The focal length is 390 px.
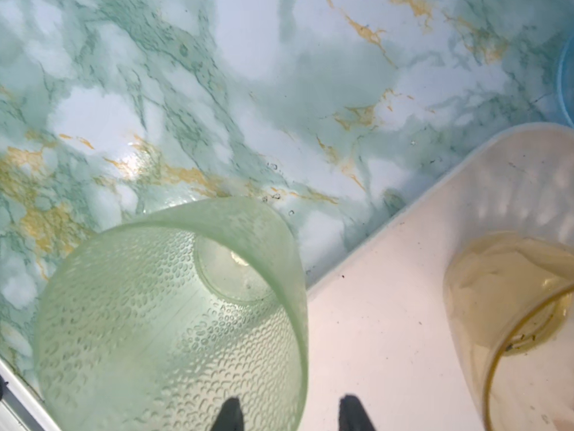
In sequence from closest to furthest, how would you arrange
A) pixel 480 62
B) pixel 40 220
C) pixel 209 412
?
pixel 209 412 < pixel 480 62 < pixel 40 220

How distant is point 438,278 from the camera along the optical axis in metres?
0.190

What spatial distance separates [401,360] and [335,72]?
139 mm

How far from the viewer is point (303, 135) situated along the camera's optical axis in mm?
186

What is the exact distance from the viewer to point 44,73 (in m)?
0.194

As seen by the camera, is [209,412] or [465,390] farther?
[465,390]

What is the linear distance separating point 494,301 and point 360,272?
2.90 inches

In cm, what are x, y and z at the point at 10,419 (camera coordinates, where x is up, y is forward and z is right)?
(-11.5, 24.1, -16.8)

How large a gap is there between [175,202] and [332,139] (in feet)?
0.282

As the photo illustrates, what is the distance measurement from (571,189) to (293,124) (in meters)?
0.129

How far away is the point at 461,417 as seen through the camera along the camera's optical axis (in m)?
0.204

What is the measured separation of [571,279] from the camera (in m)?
0.109

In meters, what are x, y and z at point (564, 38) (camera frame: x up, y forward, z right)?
(0.073, 0.164, 0.121)

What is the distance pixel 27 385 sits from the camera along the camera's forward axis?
0.235 m

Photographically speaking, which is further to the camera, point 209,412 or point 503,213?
point 503,213

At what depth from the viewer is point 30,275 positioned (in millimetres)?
220

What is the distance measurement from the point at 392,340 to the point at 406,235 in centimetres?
5.2

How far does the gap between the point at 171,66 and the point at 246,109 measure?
42mm

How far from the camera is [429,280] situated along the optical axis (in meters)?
0.190

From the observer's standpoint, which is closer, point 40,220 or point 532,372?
point 532,372

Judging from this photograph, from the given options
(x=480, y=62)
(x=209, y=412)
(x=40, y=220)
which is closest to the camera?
(x=209, y=412)

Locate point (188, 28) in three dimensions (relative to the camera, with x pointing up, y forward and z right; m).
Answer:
(0.085, 0.182, -0.047)

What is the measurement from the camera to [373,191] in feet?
0.615
